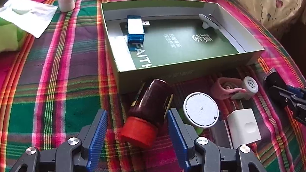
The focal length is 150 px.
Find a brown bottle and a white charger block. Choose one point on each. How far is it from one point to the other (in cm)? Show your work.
Brown bottle: at (152, 102), depth ≈ 11.6 cm
White charger block: at (243, 127), depth ≈ 11.4 cm
Offset across the image ≈ 9.9 cm
Depth offset = 11.6 − 11.4 = 0.2 cm
Distance = √(offset across the image² + depth offset²) = √(9.9² + 0.2²) = 9.9 cm
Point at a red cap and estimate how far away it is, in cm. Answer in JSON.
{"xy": [138, 130], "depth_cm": 10.5}
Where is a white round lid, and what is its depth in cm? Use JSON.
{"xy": [201, 110], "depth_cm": 11.3}
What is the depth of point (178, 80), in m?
0.162
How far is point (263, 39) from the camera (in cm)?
27.1
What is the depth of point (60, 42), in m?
0.200
